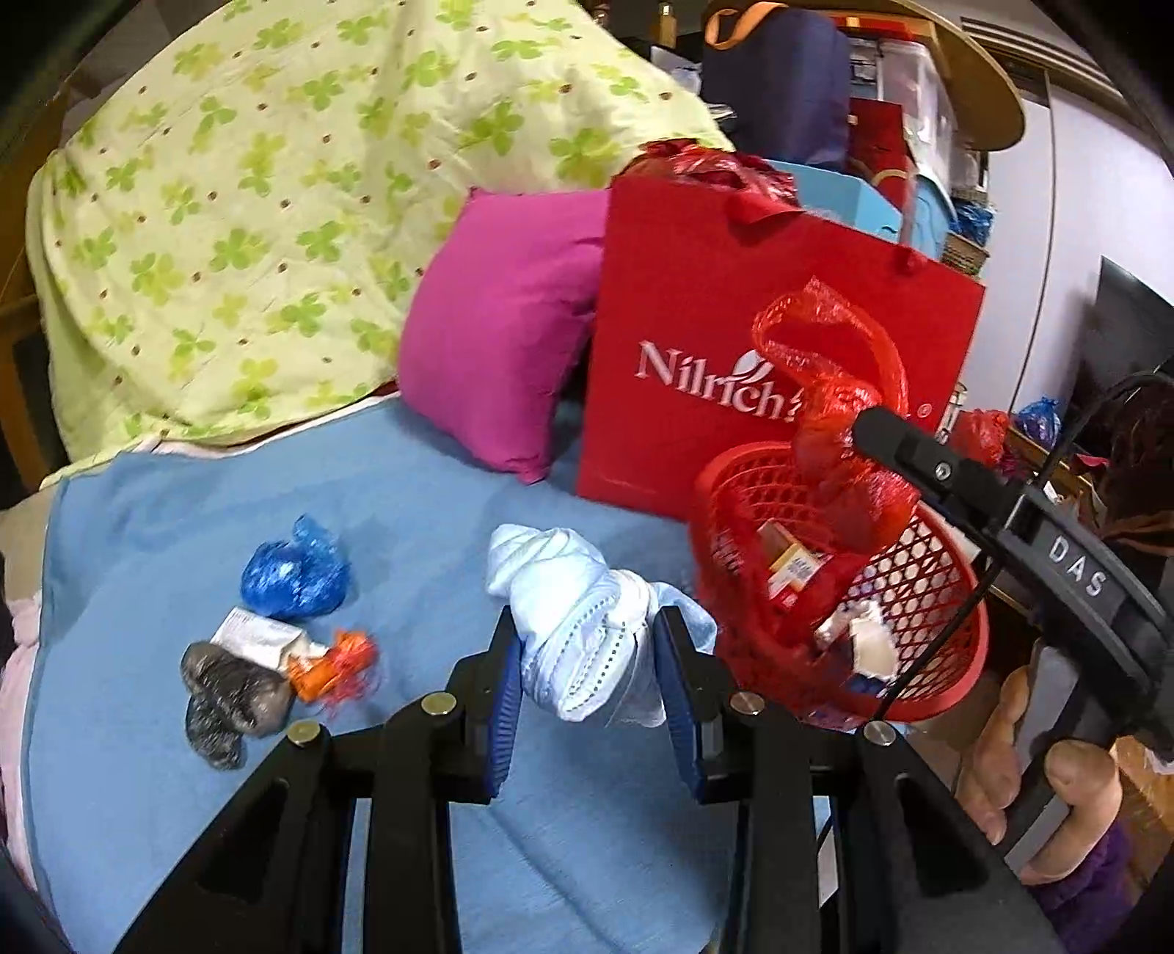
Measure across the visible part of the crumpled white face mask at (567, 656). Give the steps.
Actual size ≈ 4.3 cm
Opposite edges: (539, 707), (616, 569)
Size in the image = sqrt((616 - 539)^2 + (707 - 569)^2) = 158 px
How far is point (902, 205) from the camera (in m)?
0.522
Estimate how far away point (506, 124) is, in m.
0.513
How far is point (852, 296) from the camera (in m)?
0.261
